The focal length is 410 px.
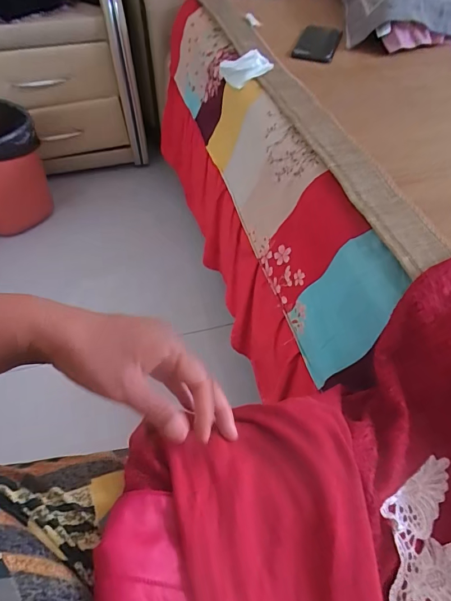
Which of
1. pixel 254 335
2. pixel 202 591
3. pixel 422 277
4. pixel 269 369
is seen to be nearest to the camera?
pixel 202 591

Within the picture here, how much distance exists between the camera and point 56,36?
3.960 ft

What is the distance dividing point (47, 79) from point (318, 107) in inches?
40.63

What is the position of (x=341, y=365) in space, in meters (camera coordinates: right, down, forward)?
(0.134, 0.076, 0.473)

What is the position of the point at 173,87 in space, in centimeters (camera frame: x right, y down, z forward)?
(-13.5, -55.7, 106.2)

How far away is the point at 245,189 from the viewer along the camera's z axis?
0.68 metres

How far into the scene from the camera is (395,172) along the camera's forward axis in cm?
51.0

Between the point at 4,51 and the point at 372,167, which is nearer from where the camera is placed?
the point at 372,167

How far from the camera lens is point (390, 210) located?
18.30 inches

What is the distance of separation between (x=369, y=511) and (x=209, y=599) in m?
0.12

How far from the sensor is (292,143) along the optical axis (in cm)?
59.4

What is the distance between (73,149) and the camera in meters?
1.40

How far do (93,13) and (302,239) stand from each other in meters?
1.10

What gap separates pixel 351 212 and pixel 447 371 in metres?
0.23

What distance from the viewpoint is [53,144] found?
135.4cm

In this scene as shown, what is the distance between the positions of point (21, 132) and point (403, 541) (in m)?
1.25

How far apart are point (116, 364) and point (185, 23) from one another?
97.7 cm

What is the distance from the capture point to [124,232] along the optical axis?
5.535ft

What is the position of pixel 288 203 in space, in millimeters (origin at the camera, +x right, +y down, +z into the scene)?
(89, -138, 580)

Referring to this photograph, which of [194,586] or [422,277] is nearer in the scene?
[194,586]

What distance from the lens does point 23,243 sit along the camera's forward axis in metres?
1.67

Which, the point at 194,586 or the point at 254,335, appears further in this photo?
the point at 254,335

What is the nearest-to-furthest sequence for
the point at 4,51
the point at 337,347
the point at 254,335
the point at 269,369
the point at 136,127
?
the point at 337,347
the point at 269,369
the point at 254,335
the point at 4,51
the point at 136,127
